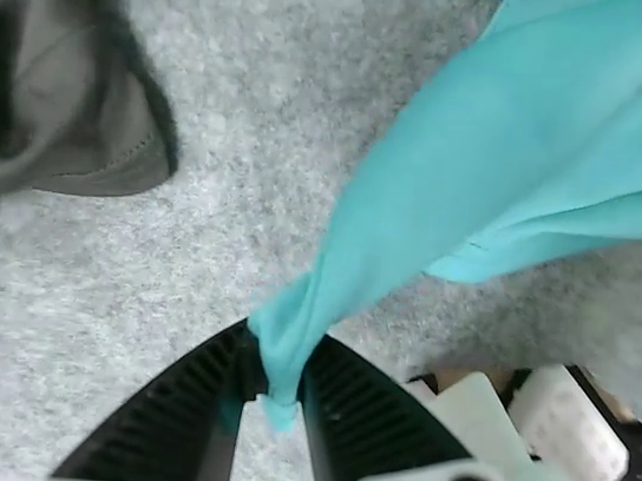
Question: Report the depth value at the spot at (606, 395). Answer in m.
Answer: 0.217 m or so.

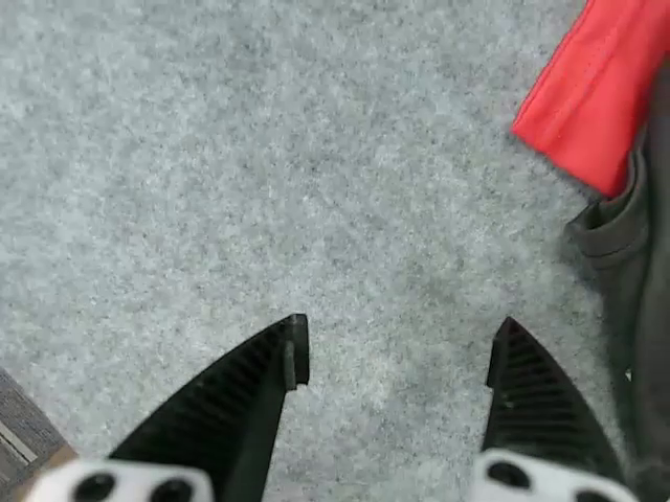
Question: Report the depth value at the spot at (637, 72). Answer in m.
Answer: 0.167 m or so.

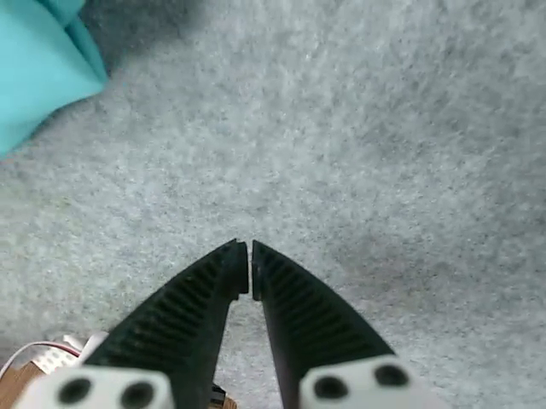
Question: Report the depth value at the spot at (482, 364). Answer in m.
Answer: 0.208 m or so.

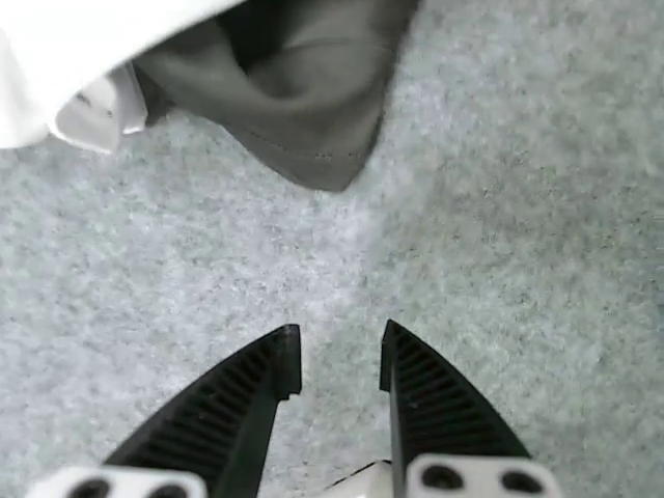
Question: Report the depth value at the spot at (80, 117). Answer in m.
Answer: 0.119 m or so.

